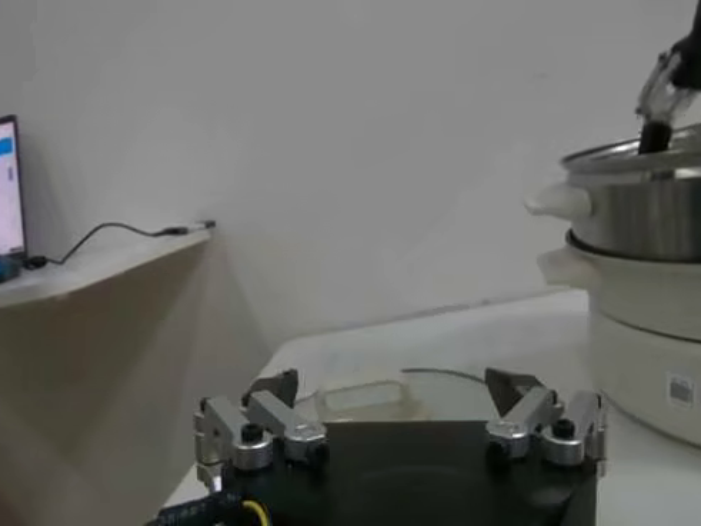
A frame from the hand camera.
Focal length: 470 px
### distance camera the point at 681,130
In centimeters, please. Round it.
About 48 cm.

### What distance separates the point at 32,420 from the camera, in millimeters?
Its depth is about 940 mm.

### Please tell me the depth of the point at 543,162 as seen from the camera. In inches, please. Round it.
The camera is 27 in from the point at 543,162.

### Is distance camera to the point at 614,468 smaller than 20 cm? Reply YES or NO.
NO.

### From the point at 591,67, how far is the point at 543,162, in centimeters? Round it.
The distance is about 14 cm.

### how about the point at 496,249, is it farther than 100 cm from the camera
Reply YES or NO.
NO.

